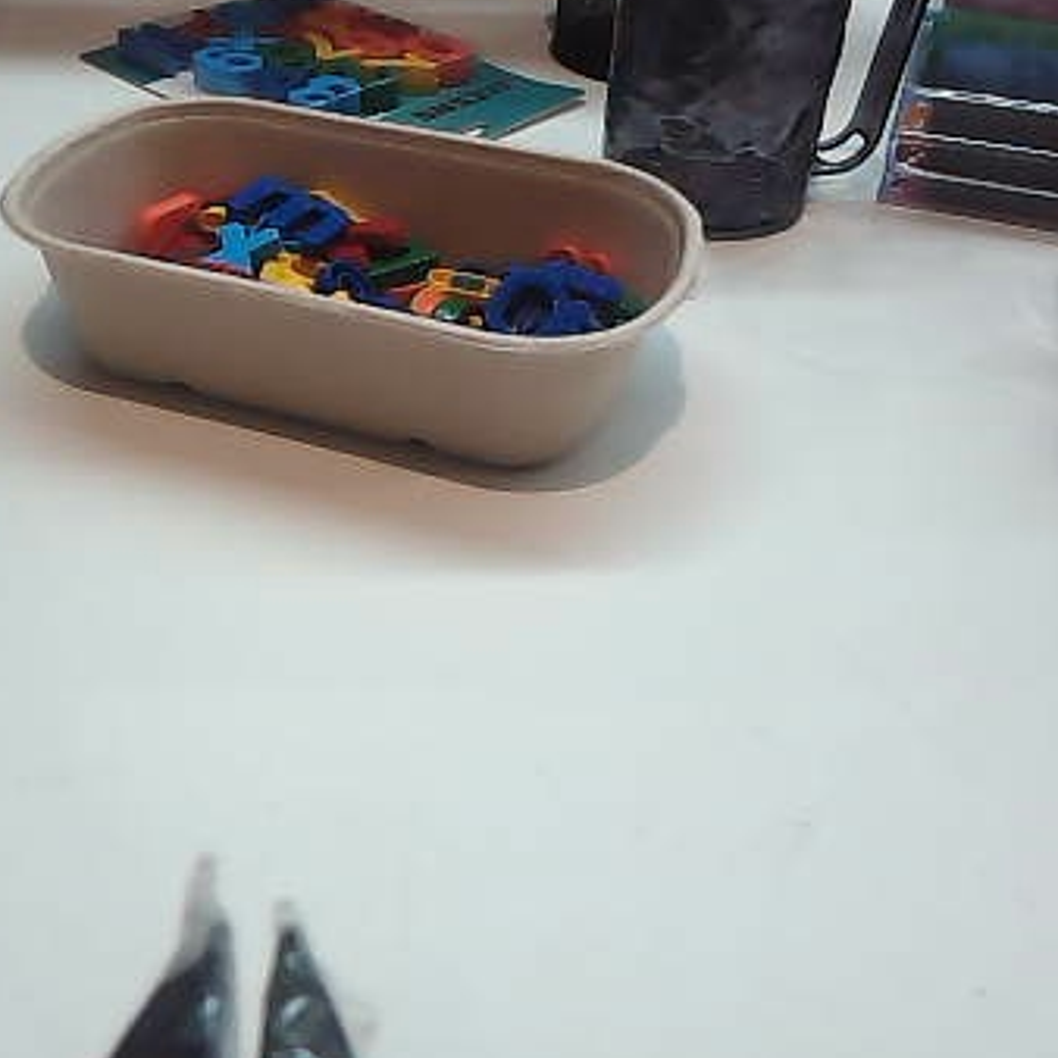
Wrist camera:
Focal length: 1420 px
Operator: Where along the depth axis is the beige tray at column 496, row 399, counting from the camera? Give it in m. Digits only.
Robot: 0.347
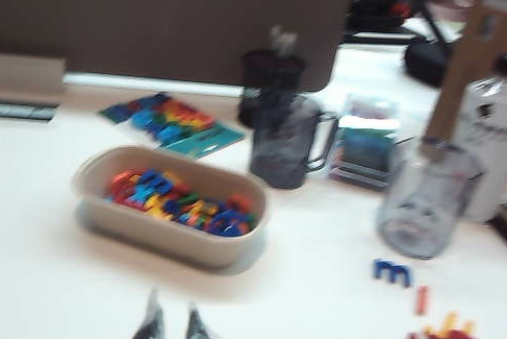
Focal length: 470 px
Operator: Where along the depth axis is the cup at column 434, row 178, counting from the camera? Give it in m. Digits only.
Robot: 0.434
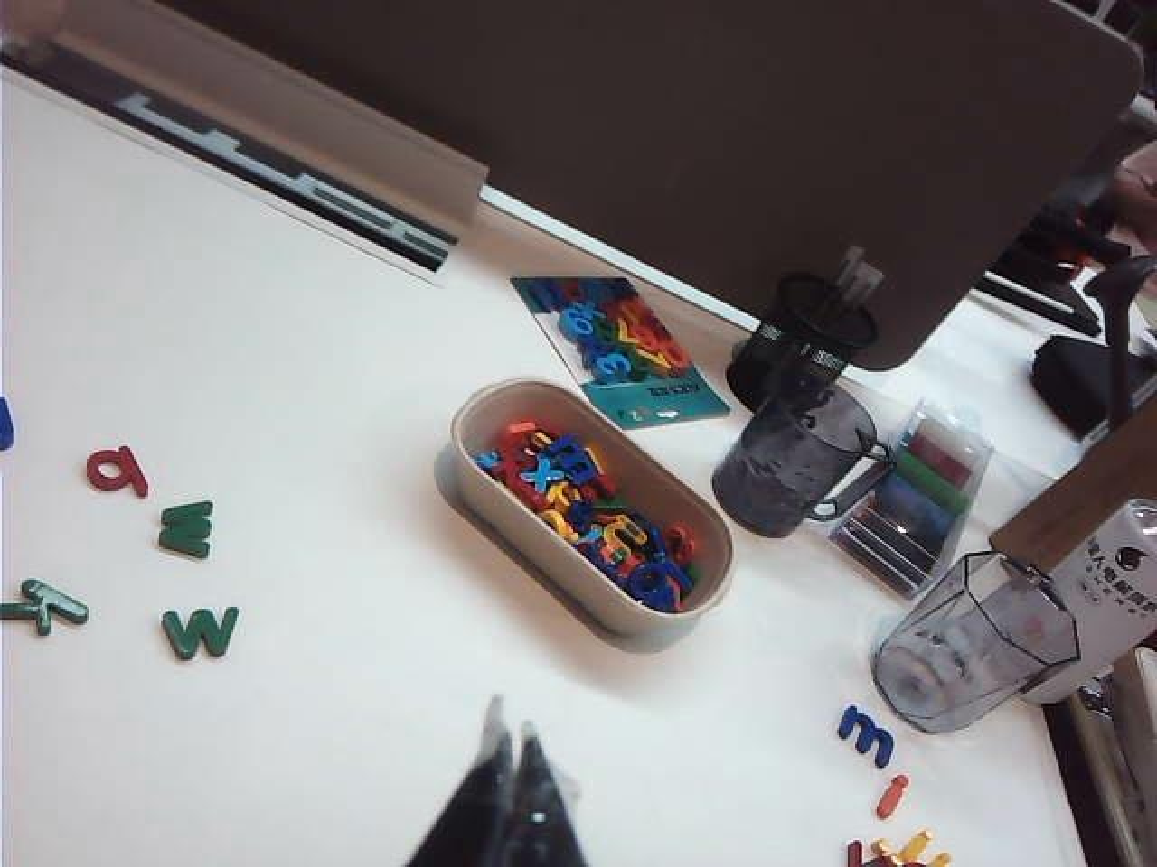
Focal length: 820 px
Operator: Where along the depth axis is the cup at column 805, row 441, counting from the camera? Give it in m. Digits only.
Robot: 0.542
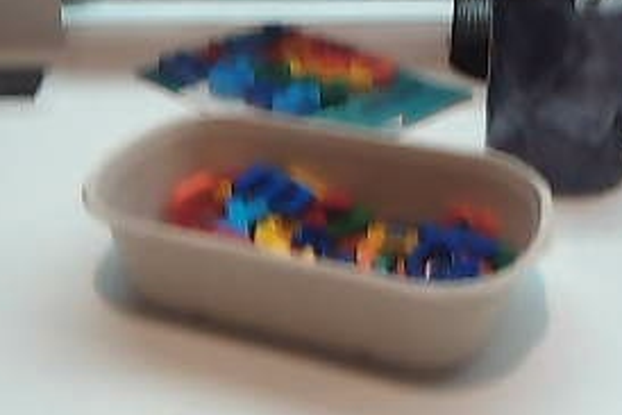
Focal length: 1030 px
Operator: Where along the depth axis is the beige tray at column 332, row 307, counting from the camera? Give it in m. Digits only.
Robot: 0.379
